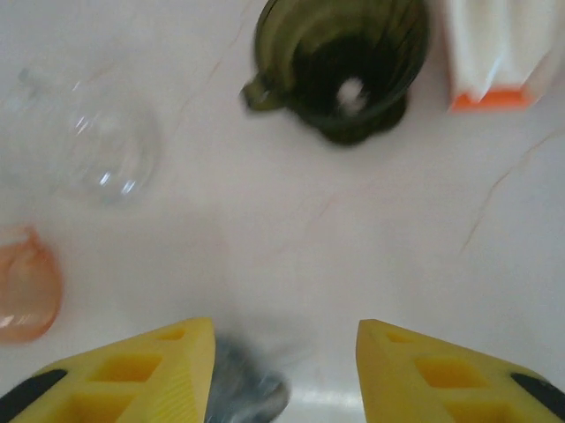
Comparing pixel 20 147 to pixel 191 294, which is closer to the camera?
pixel 191 294

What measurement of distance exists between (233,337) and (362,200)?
0.160 metres

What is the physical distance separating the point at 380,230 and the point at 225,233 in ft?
0.436

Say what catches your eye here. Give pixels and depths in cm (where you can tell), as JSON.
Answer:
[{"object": "clear glass cup", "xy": [99, 150]}, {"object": "dark green dripper", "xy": [346, 63], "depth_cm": 26.8}, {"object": "orange-and-white box", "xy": [499, 53], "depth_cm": 20.6}]

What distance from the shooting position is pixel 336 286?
277 millimetres

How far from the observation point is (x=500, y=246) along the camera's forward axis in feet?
0.804

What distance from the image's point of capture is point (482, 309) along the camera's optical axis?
246mm

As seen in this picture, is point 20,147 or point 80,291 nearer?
point 80,291

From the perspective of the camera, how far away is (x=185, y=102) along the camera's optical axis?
1.078 ft

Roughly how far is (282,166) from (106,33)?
24.8 centimetres

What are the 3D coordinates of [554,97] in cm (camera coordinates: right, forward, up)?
(19.1, 24.0, 8.0)

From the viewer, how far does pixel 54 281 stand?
35.6cm

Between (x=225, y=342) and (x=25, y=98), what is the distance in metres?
0.357

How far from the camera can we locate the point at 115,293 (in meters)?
0.340

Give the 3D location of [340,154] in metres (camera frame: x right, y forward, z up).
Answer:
(0.048, 0.282, 0.046)

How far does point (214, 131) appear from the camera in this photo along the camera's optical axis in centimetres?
31.8

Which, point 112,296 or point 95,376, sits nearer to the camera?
point 95,376

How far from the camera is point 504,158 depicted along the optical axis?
0.247m
